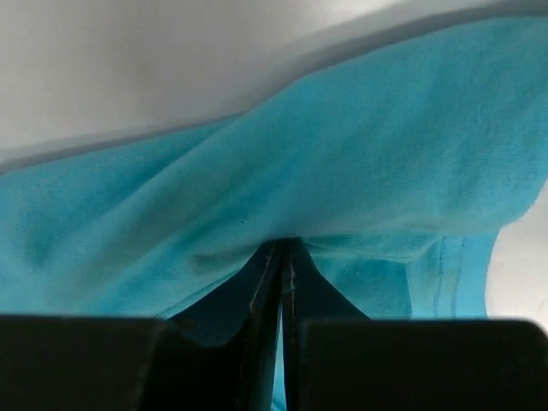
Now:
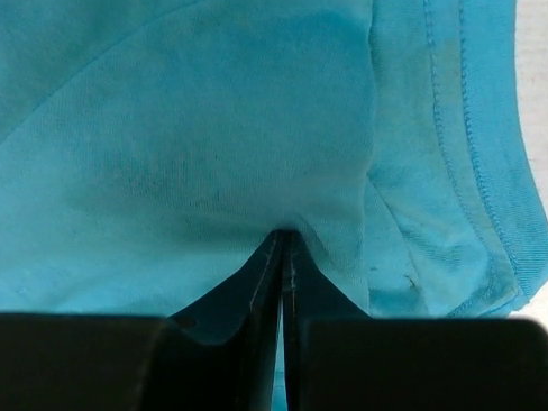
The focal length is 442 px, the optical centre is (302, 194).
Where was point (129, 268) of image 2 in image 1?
hidden
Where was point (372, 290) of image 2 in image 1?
hidden
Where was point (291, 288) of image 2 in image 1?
on the gripper
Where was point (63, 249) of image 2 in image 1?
hidden
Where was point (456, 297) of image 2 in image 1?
hidden
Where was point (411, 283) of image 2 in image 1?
hidden
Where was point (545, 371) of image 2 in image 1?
on the gripper
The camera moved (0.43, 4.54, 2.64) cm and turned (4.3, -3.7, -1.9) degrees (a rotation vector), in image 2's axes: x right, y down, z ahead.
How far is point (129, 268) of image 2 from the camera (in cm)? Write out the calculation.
In image 1: hidden, so can't triangulate
Depth by eye: about 15.4 cm
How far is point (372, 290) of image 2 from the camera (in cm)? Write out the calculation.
In image 1: hidden, so can't triangulate
Depth by eye: about 17.2 cm
